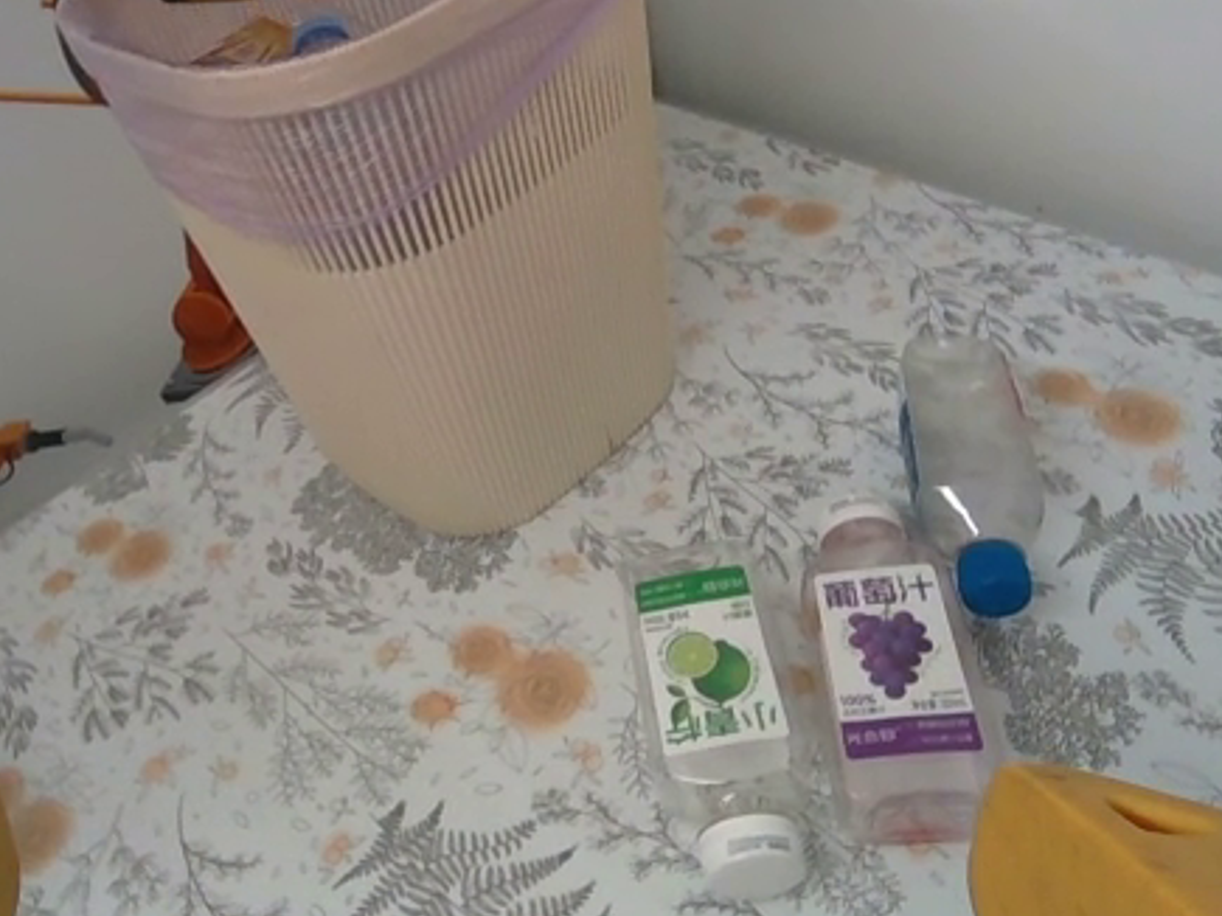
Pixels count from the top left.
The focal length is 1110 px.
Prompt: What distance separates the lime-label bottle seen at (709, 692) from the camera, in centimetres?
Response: ~47.3 cm.

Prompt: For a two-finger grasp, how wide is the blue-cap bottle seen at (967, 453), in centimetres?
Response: ~5.8 cm.

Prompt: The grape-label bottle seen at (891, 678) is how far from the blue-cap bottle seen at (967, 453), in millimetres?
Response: ~126 mm.

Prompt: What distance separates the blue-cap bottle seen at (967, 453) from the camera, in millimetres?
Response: ~521 mm.

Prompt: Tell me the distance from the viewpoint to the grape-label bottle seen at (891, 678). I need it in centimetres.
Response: ~45.7 cm.

